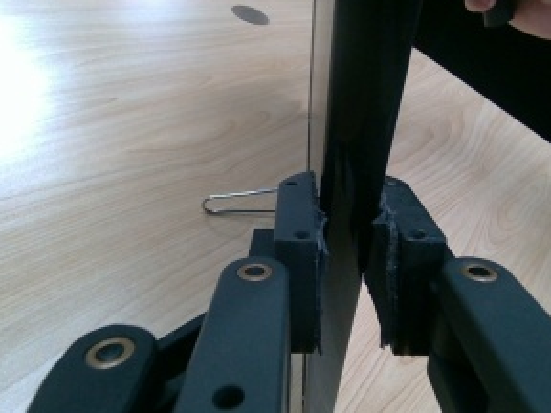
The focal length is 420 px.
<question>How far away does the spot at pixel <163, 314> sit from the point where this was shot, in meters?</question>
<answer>0.224 meters</answer>
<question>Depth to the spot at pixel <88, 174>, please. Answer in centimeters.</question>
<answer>27.1 centimeters</answer>
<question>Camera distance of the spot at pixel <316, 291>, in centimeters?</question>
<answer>8.1 centimeters</answer>
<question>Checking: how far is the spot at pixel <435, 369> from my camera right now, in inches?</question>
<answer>3.0 inches</answer>
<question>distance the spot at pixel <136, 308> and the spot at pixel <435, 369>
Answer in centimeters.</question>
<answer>18.0 centimeters</answer>
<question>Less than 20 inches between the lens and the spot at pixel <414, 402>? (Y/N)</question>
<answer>Y</answer>
